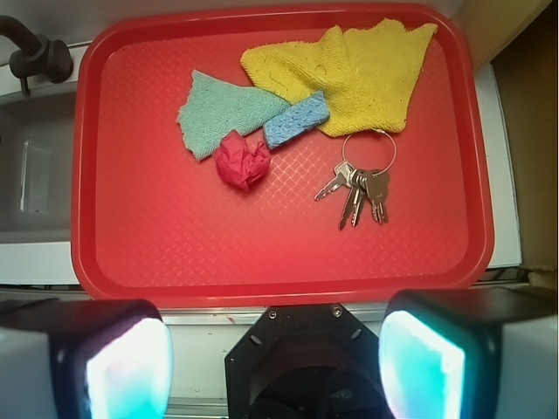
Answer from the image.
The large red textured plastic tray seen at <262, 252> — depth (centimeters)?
Around 27.8cm

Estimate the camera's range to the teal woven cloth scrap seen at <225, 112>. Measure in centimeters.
Around 28.4cm

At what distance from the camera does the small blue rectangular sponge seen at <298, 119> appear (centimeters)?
Around 26.7cm

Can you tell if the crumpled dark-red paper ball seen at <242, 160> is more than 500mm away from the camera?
Nope

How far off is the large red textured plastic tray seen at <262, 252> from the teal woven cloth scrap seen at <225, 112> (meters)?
Around 0.143m

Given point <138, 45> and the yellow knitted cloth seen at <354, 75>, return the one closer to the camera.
The yellow knitted cloth seen at <354, 75>

